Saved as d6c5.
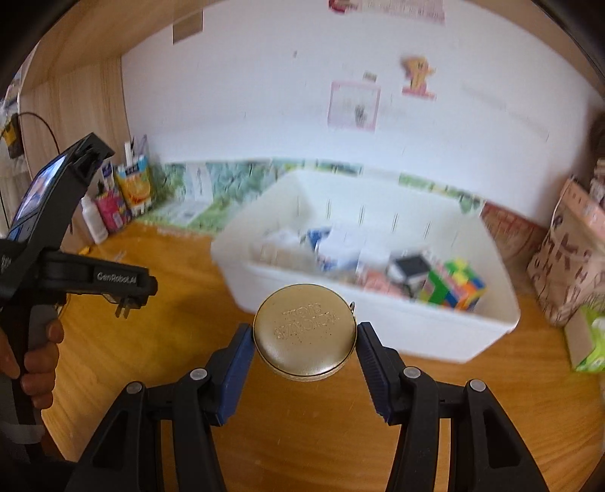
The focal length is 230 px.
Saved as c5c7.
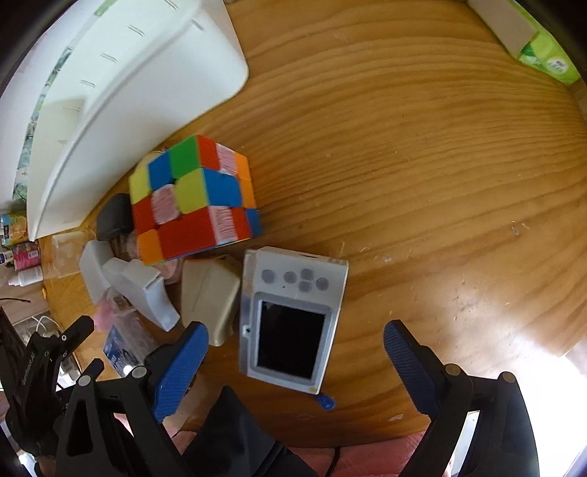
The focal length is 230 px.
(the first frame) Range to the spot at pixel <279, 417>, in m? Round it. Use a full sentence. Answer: The image puts the spot at pixel <279, 417> at a depth of 0.18 m.
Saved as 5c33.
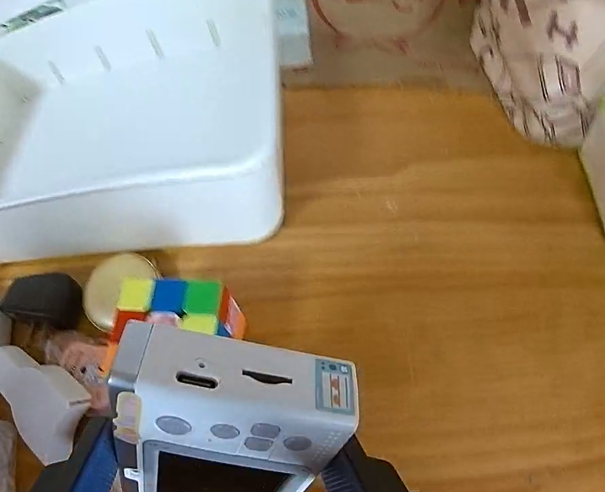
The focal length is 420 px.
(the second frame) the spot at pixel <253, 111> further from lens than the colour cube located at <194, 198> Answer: Yes
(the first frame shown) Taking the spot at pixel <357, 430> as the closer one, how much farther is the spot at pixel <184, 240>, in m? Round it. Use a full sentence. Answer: The difference in camera distance, the spot at pixel <184, 240> minus the spot at pixel <357, 430>, is 0.21 m.
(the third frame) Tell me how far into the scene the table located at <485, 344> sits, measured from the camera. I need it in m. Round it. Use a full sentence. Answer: The depth at the table located at <485, 344> is 0.22 m.
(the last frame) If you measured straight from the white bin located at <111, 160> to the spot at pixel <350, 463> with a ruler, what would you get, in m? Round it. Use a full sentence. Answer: A straight line from the white bin located at <111, 160> to the spot at pixel <350, 463> would be 0.31 m long.
